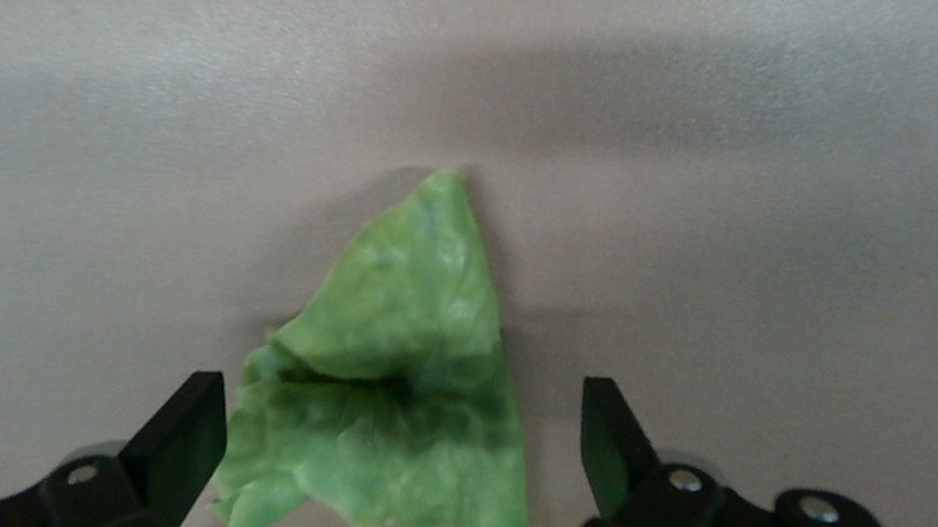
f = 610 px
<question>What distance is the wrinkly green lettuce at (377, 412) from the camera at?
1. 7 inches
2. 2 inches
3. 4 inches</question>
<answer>1.</answer>
